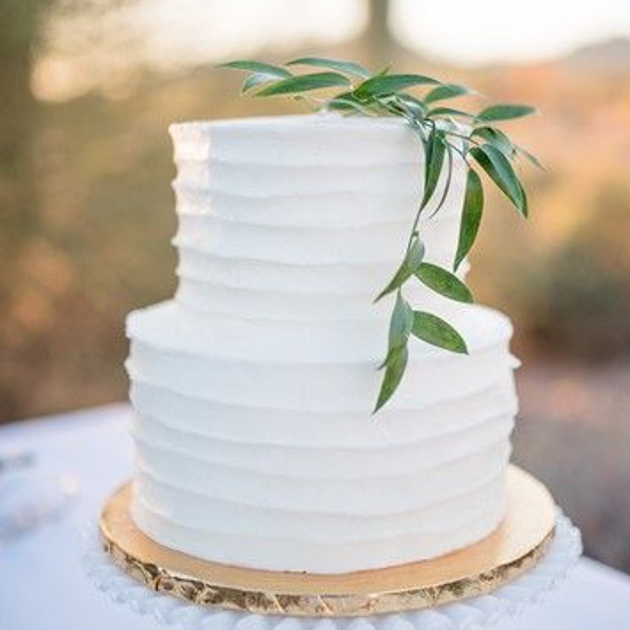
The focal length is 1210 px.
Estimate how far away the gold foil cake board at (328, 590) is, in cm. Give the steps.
Edge pixels: (104, 550), (554, 533)
True size ≈ 24.3 cm
Apparent size = √((554 − 104)² + (550 − 533)²) = 450 px
Distance = focal length × true size / apparent size = 1210 × 24.3 / 450 = 65.3 cm
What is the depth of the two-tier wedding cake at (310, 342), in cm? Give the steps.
Edge pixels: (321, 114), (321, 572)
True size ≈ 24.9 cm
Apparent size = 572 − 114 = 458 px
Distance = focal length × true size / apparent size = 1210 × 24.9 / 458 = 65.8 cm
